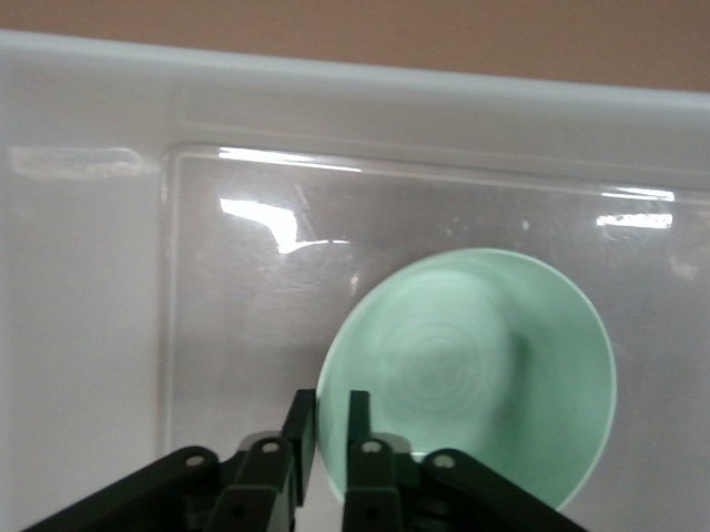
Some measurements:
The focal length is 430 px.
> dist pixel (196, 311) to pixel (544, 374)?
Options: 169 mm | 82 mm
169 mm
> dist pixel (133, 234) to pixel (118, 325)?
Options: 26 mm | 80 mm | 45 mm
45 mm
> dist pixel (618, 315) to pixel (610, 316) (mm)?
4 mm.
> Work out how far pixel (594, 394) is from the camera's viewpoint.
Options: 54 mm | 173 mm | 97 mm | 311 mm
173 mm
> camera to pixel (118, 325) distance pls
Options: 207 mm | 398 mm
207 mm
